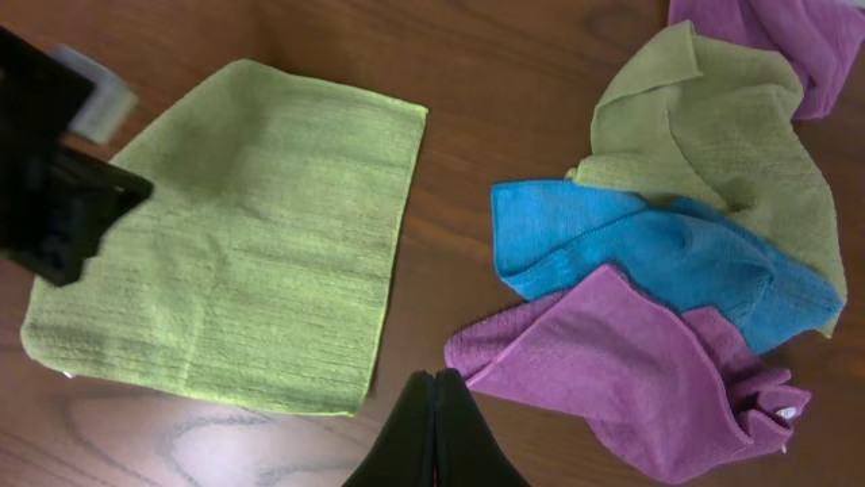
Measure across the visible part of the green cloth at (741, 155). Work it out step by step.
Actual span ≈ 13.5 cm
Endpoints: (718, 210), (784, 59)
Span in the image = √((784 − 718)² + (210 − 59)²) = 165 px
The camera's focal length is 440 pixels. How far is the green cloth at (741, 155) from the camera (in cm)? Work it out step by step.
Distance from the camera = focal length × actual span ÷ span in the image = 440 × 13.5 ÷ 165 = 36.0 cm
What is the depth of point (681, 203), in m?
0.35
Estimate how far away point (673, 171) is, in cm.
34.8
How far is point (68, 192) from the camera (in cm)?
24.7
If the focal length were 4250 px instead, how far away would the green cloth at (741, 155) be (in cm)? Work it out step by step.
Distance from the camera = focal length × actual span ÷ span in the image = 4250 × 13.5 ÷ 165 = 347.7 cm
